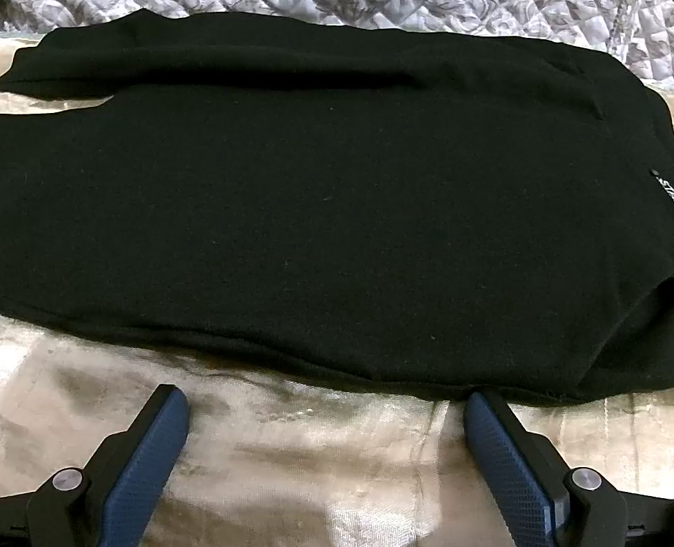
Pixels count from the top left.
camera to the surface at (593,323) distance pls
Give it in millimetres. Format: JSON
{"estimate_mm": 117}
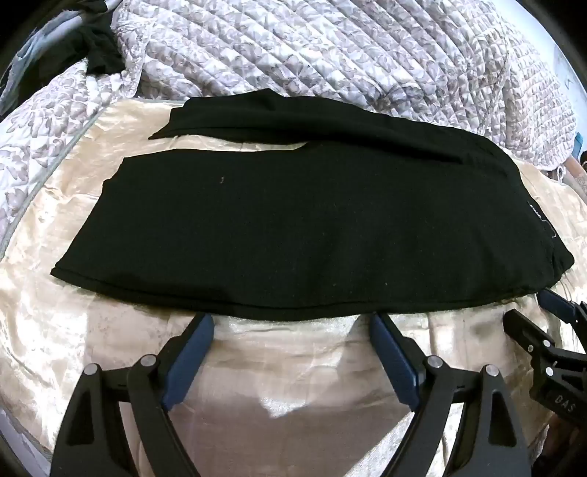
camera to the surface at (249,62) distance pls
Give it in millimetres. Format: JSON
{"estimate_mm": 278}
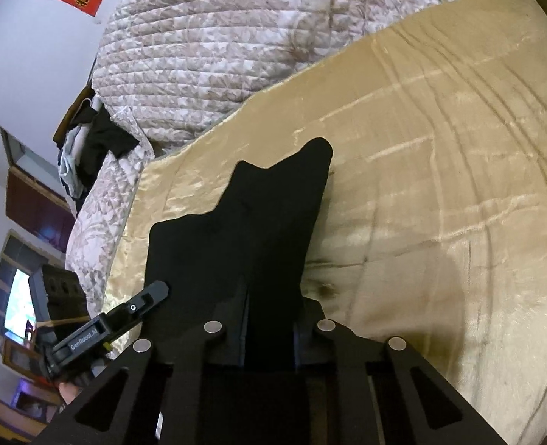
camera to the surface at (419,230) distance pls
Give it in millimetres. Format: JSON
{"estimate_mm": 99}
